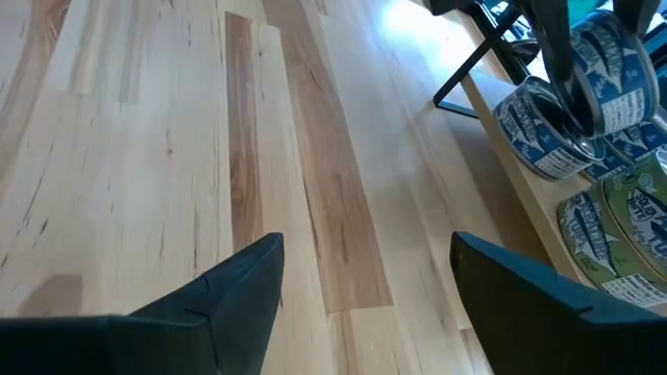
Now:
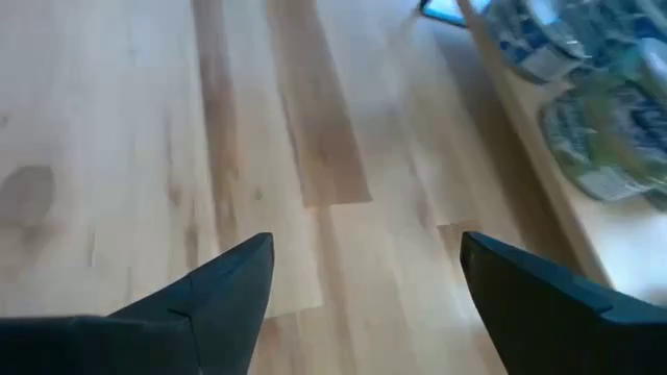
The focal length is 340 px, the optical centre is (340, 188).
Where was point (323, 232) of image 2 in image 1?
[344, 341]
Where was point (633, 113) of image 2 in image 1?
[653, 225]
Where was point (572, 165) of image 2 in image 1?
[594, 270]
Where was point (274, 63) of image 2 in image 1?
[300, 159]
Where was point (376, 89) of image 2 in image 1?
[395, 182]
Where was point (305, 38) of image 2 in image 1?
[329, 133]
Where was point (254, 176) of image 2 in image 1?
hidden
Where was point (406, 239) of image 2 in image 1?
[428, 345]
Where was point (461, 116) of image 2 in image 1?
[476, 207]
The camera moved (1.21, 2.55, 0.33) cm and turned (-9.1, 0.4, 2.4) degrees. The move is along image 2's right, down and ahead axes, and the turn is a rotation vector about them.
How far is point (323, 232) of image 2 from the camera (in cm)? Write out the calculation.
In image 1: (344, 341)
Lens distortion: small
With the camera's turn undone = (344, 341) rotated by (9.1, -0.4, -2.4) degrees = (346, 280)
Parallax in y = 280 − 232 = 48 px
Pixels from centre = 280 − 188 = 92 px
Depth = (focal length × move down − pixels from centre × move ahead) ÷ parallax = (340 × 2.55 − 92 × 0.33) ÷ 48 = (867 − 30.36) ÷ 48 = 836.64 ÷ 48 = 17.4 cm
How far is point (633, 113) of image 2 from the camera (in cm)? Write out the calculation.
In image 1: (653, 225)
Lens distortion: small
With the camera's turn undone = (653, 225) rotated by (9.1, -0.4, -2.4) degrees = (648, 158)
Parallax in y = 158 − 113 = 45 px
Pixels from centre = 158 − 188 = -30 px
Depth = (focal length × move down − pixels from centre × move ahead) ÷ parallax = (340 × 2.55 − (-30) × 0.33) ÷ 45 = (867 − (-9.9)) ÷ 45 = 876.9 ÷ 45 = 19.5 cm
